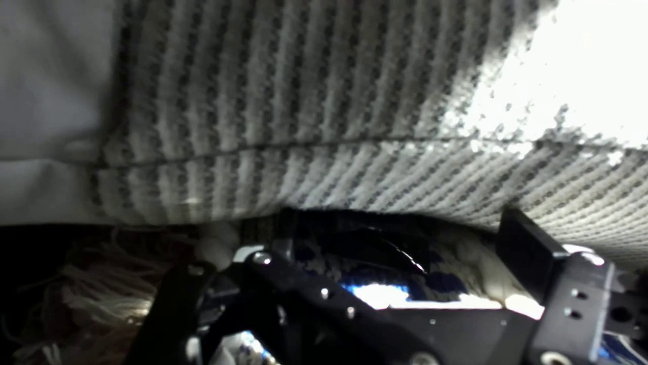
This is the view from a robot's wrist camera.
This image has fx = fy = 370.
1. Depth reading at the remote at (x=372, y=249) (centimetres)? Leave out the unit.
17.2
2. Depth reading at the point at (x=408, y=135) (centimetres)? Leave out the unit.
10.5
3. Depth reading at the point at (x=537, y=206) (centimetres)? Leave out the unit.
14.5
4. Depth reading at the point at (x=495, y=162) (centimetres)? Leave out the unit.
12.0
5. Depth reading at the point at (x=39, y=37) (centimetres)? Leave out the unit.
8.1
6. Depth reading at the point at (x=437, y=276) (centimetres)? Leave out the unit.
17.1
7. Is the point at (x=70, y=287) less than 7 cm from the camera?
No.
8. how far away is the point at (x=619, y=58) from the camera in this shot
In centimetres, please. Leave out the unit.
11.4
